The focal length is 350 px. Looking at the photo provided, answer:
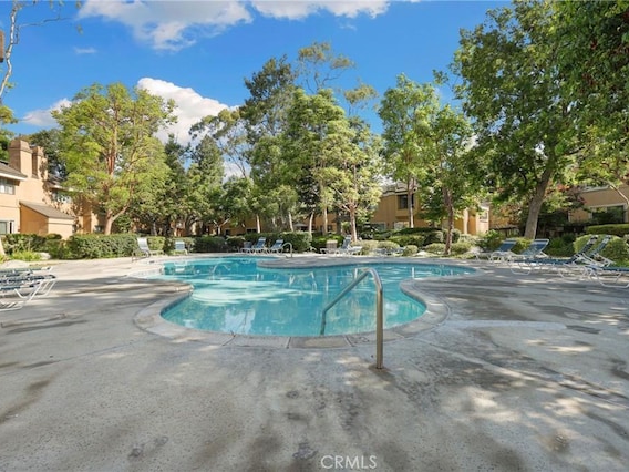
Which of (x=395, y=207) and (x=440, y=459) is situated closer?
(x=440, y=459)

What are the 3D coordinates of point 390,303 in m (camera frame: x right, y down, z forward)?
(1.84, 1.62, 8.41)

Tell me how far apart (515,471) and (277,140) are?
2585cm

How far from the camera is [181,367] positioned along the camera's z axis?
3.48 m

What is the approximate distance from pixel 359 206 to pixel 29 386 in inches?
1059

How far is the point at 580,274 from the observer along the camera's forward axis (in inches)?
421

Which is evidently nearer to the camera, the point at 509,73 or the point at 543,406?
the point at 543,406

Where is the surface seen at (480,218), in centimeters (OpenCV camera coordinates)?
(1686, -175, 3535)

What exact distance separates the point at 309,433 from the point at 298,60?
3186 centimetres

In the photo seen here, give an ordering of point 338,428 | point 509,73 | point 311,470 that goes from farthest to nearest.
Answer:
point 509,73 > point 338,428 > point 311,470

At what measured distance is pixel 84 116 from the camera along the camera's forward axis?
71.2 ft

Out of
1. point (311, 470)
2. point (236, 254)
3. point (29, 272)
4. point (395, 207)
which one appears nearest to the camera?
point (311, 470)

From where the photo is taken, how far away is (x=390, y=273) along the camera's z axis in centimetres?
1378

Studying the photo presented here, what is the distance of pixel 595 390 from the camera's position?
9.53 ft

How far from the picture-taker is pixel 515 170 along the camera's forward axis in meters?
16.8

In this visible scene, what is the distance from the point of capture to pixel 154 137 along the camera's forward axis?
24538mm

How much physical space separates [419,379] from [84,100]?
25826 mm

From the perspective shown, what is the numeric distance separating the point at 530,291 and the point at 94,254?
21.3 meters

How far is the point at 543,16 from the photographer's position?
1524cm

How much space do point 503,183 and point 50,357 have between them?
61.2 feet

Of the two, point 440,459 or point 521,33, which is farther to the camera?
point 521,33

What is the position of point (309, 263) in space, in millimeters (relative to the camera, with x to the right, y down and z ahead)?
(-214, 1186, 15235)

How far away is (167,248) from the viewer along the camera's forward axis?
25.6 metres
